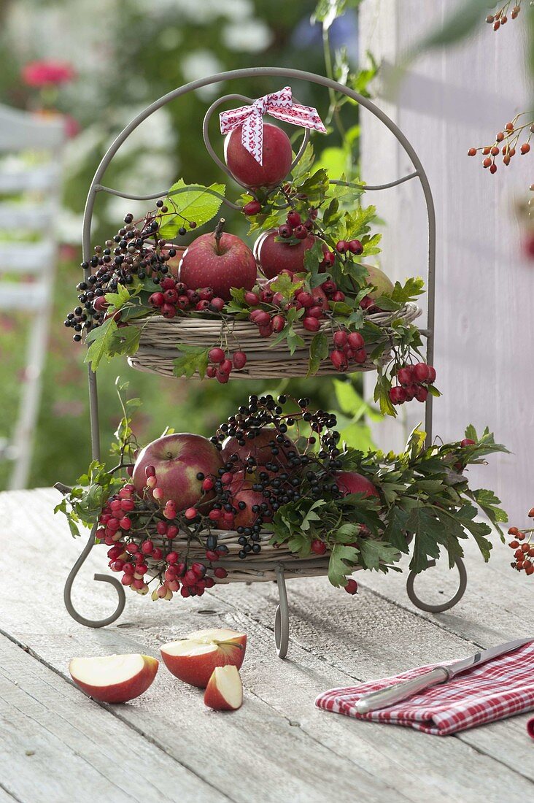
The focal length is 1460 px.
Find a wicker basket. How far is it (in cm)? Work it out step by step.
Pixel: (246, 339)
Edges: (128, 359), (420, 313)
Size in the image = √((420 - 128)² + (359 - 313)²) = 296 px
Physical size ≈ 26.3 cm
Distance from the camera = focal length · physical size / size in the image = 1460 · 26.3 / 296 = 129.7 cm
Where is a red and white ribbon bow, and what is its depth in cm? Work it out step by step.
Pixel: (273, 109)
Edges: (221, 128), (316, 109)
Size in the image = √((316 - 221)² + (128 - 109)²) = 97 px
Physical size ≈ 9.0 cm
Distance from the camera = focal length · physical size / size in the image = 1460 · 9.0 / 97 = 135.5 cm
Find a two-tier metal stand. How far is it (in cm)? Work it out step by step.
Pixel: (425, 332)
Edges: (273, 67), (277, 650)
Size in the image = √((277 - 273)² + (650 - 67)²) = 583 px
Physical size ≈ 55.4 cm
Distance from the camera = focal length · physical size / size in the image = 1460 · 55.4 / 583 = 138.7 cm
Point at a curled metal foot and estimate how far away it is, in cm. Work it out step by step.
Pixel: (98, 578)
Edges: (93, 527), (100, 626)
Size in the image = √((100 - 93)² + (626 - 527)²) = 99 px
Physical size ≈ 9.7 cm
Distance from the camera = focal length · physical size / size in the image = 1460 · 9.7 / 99 = 143.1 cm
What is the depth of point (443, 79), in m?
1.832
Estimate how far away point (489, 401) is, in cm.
180.3
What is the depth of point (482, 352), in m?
1.803
